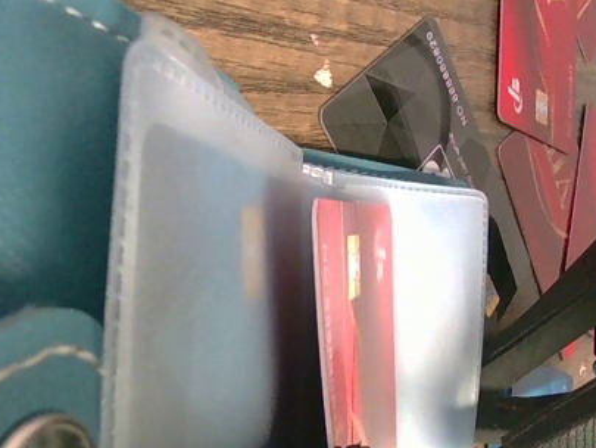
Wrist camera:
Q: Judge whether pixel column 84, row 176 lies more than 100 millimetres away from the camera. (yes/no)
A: no
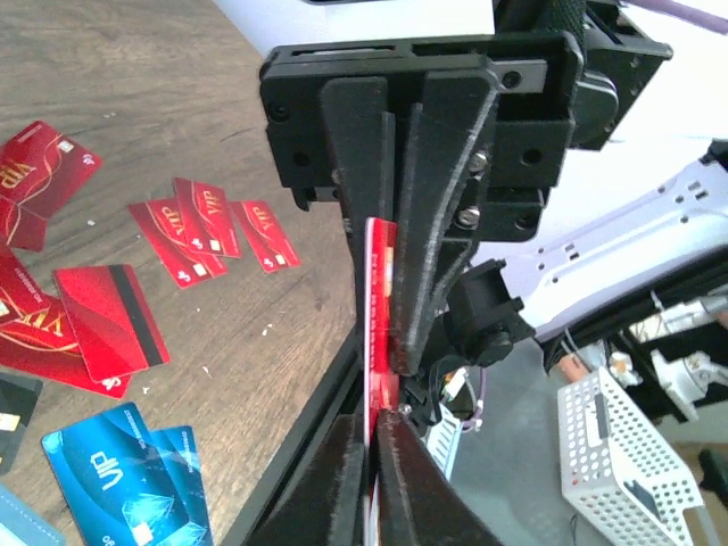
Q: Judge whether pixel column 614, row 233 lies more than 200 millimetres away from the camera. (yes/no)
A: yes
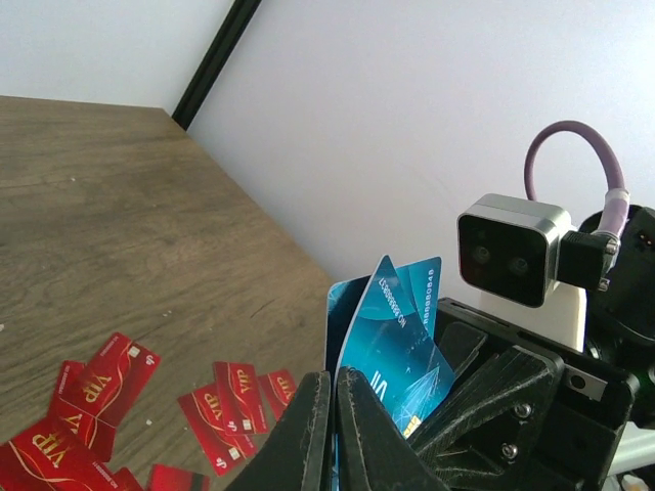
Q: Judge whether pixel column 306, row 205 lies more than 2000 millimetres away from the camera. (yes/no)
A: no
